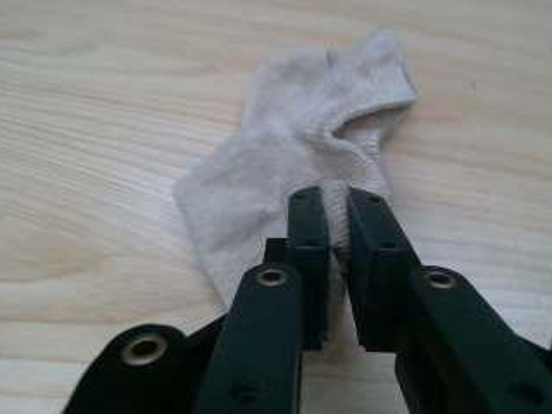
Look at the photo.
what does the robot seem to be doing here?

it seems to be gripping a sock to pick it up or move it.

Given pixel (207, 61) and the crumpled beige cotton sock at (309, 137), return the one closer to the camera. Reply in plain English.

The crumpled beige cotton sock at (309, 137) is closest.

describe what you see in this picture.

a black two-fingered gripper is pinching a crumpled beige sock on a light wood-grain surface.

i need the depth for pixel (383, 49)
Use millimetres. No need to be exact. Reply in plain English.

167mm.

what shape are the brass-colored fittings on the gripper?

they're round rings with a hole in the middle.

